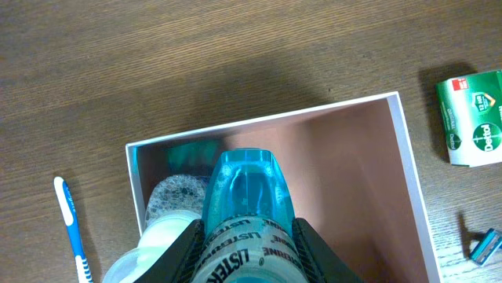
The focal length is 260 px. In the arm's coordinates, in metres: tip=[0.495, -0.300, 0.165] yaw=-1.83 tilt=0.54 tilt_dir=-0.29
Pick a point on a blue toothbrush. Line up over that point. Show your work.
Blue toothbrush: pixel (65, 200)
Where the gripper would land: (249, 232)
Error right in the image ≈ -0.181 m
Error up in the image ≈ -0.013 m (as if seen from straight overhead; perspective puts the point's pixel above the landing spot)
Image right, in the arm's axes = (cos(yaw), sin(yaw)) = (cos(-1.83), sin(-1.83)) = (-0.256, -0.967)
Image up, in the arm's axes = (-sin(yaw), cos(yaw)) = (0.967, -0.256)
Move = error right · image right + error up · image up = -0.181 · (-0.256, -0.967) + (-0.013) · (0.967, -0.256) = (0.034, 0.178) m
Goal = tip + move = (0.495, -0.300) + (0.034, 0.178) = (0.529, -0.122) m
Distance to move = √(0.034² + 0.178²) = 0.181 m
Lined up before moving (within 0.02 m)? 0.181 ≥ 0.02, so no
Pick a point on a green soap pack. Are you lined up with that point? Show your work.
Green soap pack: pixel (469, 93)
Where the gripper would land: (249, 232)
Error right in the image ≈ 0.212 m
Error up in the image ≈ 0.093 m
Image right, in the arm's axes = (cos(yaw), sin(yaw)) = (cos(-1.83), sin(-1.83)) = (-0.256, -0.967)
Image up, in the arm's axes = (-sin(yaw), cos(yaw)) = (0.967, -0.256)
Move = error right · image right + error up · image up = 0.212 · (-0.256, -0.967) + 0.093 · (0.967, -0.256) = (0.036, -0.229) m
Goal = tip + move = (0.495, -0.300) + (0.036, -0.229) = (0.531, -0.529) m
Distance to move = √(0.036² + (-0.229)²) = 0.232 m
Lined up (within 0.02 m)? 0.232 ≥ 0.02, so no
